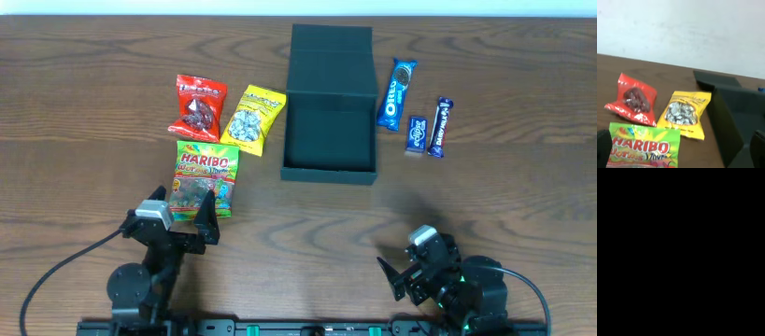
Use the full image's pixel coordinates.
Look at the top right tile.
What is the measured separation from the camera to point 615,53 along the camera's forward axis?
1.996 feet

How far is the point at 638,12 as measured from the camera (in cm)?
54.5

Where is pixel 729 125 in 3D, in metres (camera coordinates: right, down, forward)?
(0.099, 0.086, 0.312)

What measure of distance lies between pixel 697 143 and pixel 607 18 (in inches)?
20.39

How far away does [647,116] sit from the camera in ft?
1.062

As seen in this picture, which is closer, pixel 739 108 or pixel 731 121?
pixel 731 121

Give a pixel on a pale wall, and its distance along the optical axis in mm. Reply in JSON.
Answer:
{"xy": [716, 33], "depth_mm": 624}

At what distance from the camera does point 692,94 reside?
1.432 feet

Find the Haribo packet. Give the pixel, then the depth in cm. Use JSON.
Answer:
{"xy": [643, 149], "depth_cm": 28.0}

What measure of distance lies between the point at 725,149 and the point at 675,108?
0.142 m

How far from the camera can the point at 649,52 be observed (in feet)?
2.048

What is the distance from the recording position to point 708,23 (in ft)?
1.961

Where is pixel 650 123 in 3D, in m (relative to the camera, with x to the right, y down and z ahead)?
(-0.064, 0.083, 0.321)

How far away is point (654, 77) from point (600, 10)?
0.997 feet

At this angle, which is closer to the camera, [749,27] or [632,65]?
[632,65]

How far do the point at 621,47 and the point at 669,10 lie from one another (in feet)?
0.773

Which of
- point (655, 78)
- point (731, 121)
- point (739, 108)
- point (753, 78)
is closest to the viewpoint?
point (731, 121)

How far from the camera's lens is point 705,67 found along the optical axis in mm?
701

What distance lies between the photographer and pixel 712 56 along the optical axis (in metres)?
0.676
